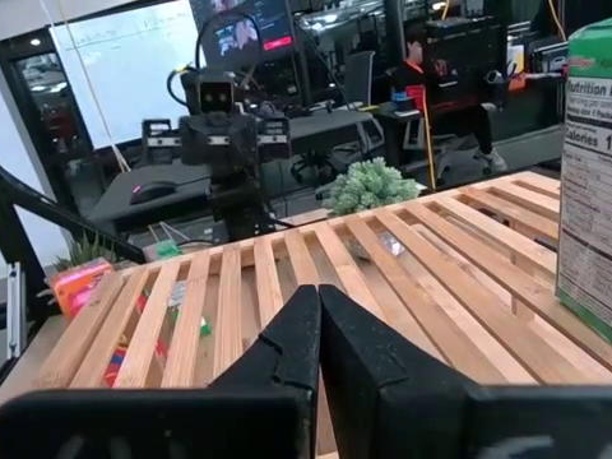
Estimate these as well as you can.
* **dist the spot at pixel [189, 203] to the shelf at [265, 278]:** 2.5 feet
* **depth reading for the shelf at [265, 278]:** 0.9 feet
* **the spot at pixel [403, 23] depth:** 9.8 feet
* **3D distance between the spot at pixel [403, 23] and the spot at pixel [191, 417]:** 11.1 feet
